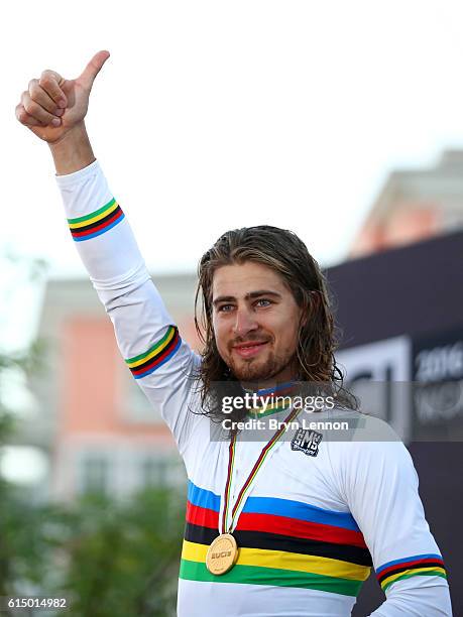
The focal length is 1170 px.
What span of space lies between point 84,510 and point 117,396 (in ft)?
61.8

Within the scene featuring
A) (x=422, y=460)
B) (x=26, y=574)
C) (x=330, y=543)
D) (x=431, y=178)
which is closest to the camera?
(x=330, y=543)

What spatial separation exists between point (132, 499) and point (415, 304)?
6.93m

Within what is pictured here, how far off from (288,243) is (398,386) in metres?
1.88

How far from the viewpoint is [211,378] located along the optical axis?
2863 mm

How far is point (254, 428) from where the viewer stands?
2760 millimetres

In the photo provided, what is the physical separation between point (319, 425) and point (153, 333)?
50 centimetres

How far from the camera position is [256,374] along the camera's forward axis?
2703 mm

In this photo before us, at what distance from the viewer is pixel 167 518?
9.85 m

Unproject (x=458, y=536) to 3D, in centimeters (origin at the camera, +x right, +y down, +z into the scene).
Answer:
(78, 78, 401)

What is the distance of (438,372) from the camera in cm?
445

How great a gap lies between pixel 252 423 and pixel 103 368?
26.1 m

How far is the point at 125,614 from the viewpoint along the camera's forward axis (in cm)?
783

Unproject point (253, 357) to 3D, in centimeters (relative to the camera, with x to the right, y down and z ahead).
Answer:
(5, 11, 269)

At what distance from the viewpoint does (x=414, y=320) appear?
462 centimetres

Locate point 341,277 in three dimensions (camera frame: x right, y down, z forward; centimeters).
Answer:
(47, -13, 500)

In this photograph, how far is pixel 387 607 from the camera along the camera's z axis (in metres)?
2.36

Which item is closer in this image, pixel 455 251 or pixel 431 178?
pixel 455 251

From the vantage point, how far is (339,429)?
2643 mm

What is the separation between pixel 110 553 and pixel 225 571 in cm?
670

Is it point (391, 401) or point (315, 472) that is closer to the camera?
point (315, 472)

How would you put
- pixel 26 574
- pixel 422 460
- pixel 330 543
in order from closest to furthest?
pixel 330 543, pixel 422 460, pixel 26 574
